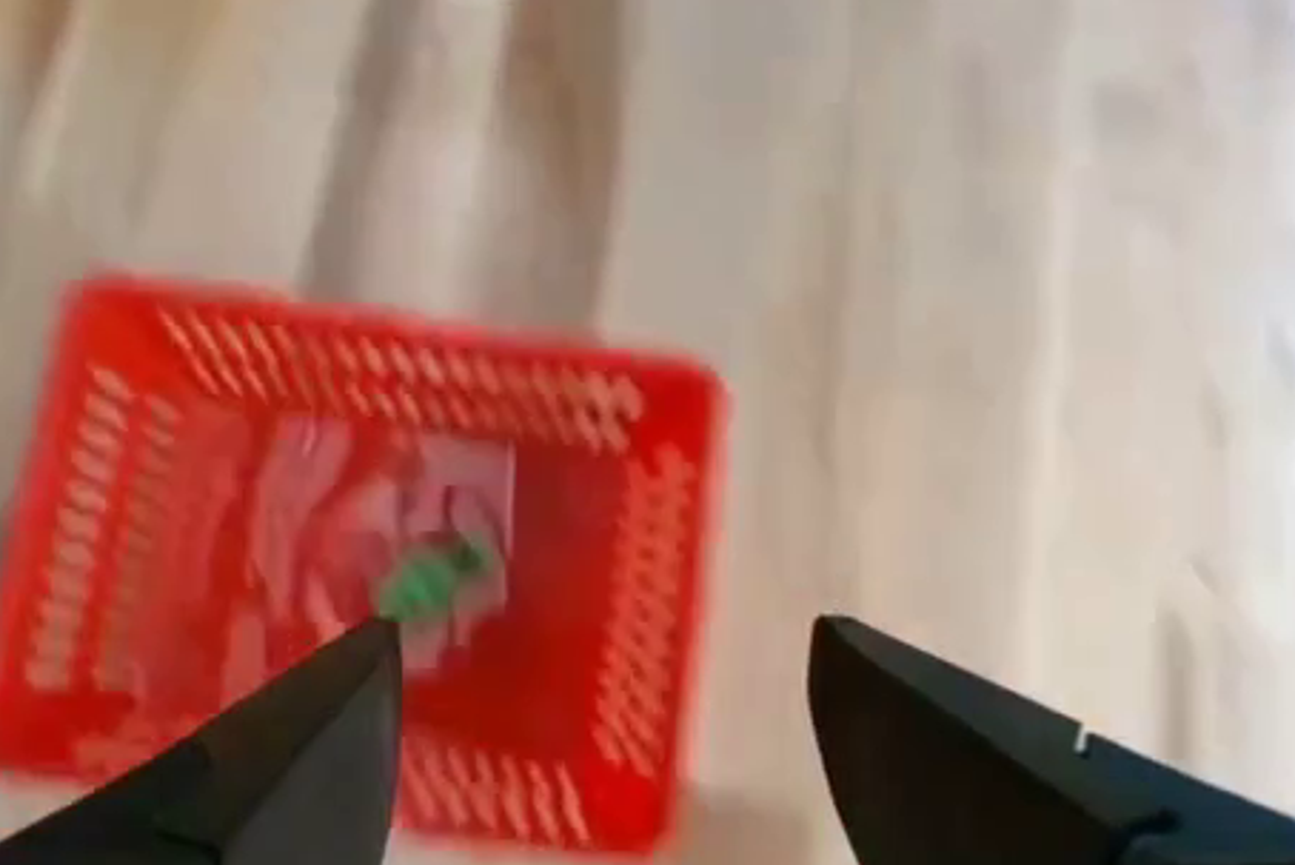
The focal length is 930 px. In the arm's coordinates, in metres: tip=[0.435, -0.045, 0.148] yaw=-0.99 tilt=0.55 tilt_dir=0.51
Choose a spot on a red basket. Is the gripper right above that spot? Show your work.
Red basket: pixel (272, 435)
Where the gripper would land: (551, 666)
Error right in the image ≈ -0.078 m
Error up in the image ≈ 0.063 m
Image right, in the arm's axes = (cos(yaw), sin(yaw)) = (cos(-0.99), sin(-0.99)) = (0.549, -0.836)
Image up, in the arm's axes = (-sin(yaw), cos(yaw)) = (0.836, 0.549)
Move = error right × image right + error up × image up = -0.078 × (0.549, -0.836) + 0.063 × (0.836, 0.549) = (0.010, 0.100) m
New position = tip + move = (0.435, -0.045) + (0.010, 0.100) = (0.445, 0.055) m
Distance to move = √(0.010² + 0.100²) = 0.100 m
Lined up (within 0.02 m)? 0.100 ≥ 0.02, so no
